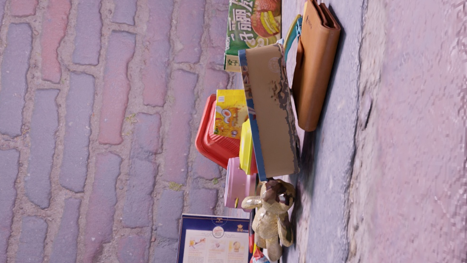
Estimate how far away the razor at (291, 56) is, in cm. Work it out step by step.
Edge pixels: (300, 14), (289, 86)
Actual size parallel to the image plane ≈ 12.0 cm
Size in pixels = √((300 − 289)² + (86 − 14)²) = 73 px
Focal length ≈ 440 px
Distance = focal length × actual size / size in pixels = 440 × 12.0 / 73 = 72.3 cm
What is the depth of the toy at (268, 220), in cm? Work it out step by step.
Edge pixels: (275, 179), (271, 261)
Actual size parallel to the image plane ≈ 12.1 cm
Size in pixels = √((275 − 271)² + (261 − 179)²) = 82 px
Distance = focal length × actual size / size in pixels = 440 × 12.1 / 82 = 64.9 cm
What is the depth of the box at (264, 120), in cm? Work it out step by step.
Edge pixels: (260, 46), (282, 175)
Actual size parallel to the image plane ≈ 17.1 cm
Size in pixels = √((282 − 260)² + (175 − 46)²) = 131 px
Distance = focal length × actual size / size in pixels = 440 × 17.1 / 131 = 57.4 cm
